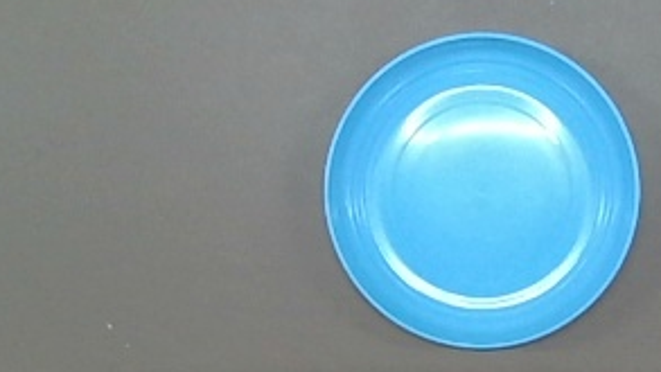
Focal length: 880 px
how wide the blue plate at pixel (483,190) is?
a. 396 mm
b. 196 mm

b. 196 mm

